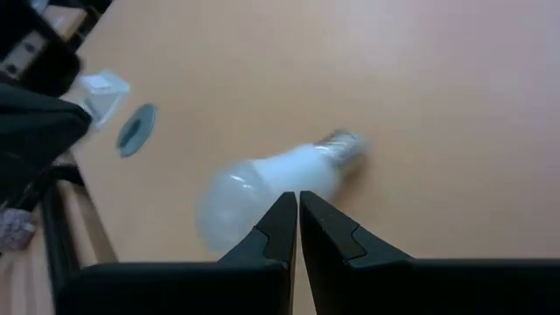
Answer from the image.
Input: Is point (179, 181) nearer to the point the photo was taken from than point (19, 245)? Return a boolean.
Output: true
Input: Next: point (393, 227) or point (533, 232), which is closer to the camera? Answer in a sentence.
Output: It's point (533, 232).
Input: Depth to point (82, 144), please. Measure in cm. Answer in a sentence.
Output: That's 46.5 cm.
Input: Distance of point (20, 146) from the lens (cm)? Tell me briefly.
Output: 13.4 cm.
